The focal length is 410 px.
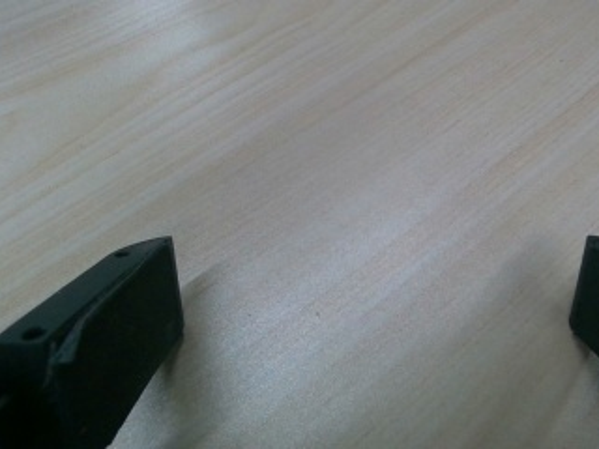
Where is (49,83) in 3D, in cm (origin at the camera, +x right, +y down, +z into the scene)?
(-8.3, -4.7, 14.1)

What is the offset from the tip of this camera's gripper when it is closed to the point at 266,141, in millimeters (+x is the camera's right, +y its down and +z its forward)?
(-30, -32, 12)

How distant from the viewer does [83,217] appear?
0.381 feet

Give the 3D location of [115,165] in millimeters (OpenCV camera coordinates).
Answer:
(-54, -17, 123)

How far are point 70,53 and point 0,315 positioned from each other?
0.09 meters

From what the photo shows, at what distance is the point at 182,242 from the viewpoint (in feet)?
0.36

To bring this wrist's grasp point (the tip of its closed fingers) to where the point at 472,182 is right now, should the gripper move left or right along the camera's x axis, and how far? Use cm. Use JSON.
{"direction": "right", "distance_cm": 2.9}

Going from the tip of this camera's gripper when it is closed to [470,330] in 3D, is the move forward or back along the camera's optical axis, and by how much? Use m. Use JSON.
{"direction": "back", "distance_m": 0.018}

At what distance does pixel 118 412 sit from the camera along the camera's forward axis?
0.07 metres

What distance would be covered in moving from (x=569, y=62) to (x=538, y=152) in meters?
0.04

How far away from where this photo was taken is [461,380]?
0.09 m

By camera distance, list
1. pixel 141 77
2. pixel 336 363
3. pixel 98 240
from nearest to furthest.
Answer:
pixel 336 363 < pixel 98 240 < pixel 141 77

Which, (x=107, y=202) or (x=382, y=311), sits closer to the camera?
(x=382, y=311)

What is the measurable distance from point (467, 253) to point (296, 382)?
0.174 feet

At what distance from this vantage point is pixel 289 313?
0.10m

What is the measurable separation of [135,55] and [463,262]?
0.420 ft

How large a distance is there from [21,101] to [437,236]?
0.14m

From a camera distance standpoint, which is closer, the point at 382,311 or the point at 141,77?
the point at 382,311

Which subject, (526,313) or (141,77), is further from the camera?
(141,77)

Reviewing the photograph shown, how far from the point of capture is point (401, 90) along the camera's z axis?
129 mm

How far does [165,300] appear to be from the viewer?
81 millimetres

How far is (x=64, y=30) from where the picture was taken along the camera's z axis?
0.15 metres

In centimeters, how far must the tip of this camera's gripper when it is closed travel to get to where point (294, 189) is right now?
2.7

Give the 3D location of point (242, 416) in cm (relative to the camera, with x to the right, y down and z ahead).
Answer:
(-1.2, 4.2, 8.9)

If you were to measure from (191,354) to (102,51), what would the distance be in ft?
0.37

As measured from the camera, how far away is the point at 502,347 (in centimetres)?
9.0

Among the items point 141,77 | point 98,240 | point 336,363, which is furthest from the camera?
point 141,77
